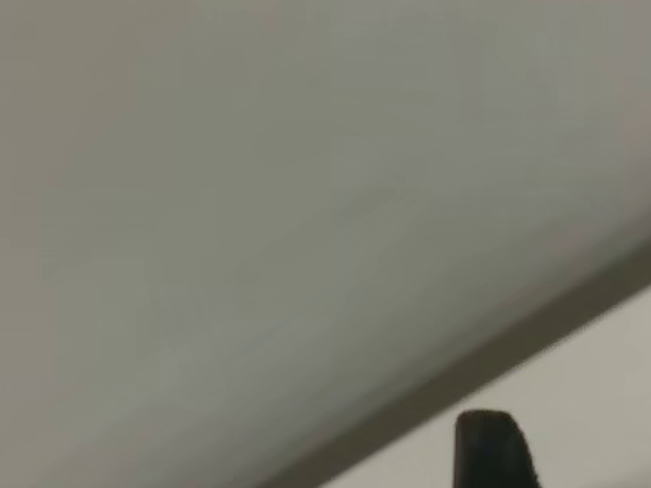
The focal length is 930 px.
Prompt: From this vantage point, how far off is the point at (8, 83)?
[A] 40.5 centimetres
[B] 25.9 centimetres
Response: [A] 40.5 centimetres

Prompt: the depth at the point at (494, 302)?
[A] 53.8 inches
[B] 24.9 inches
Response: [B] 24.9 inches

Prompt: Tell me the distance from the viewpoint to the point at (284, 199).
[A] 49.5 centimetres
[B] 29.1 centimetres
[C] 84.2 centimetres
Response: [A] 49.5 centimetres

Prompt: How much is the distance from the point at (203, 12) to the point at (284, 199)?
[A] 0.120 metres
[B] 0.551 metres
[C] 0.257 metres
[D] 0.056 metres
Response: [A] 0.120 metres

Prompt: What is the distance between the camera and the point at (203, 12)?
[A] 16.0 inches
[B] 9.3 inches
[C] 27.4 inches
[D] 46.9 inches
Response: [A] 16.0 inches

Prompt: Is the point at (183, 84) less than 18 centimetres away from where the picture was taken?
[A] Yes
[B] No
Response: [B] No

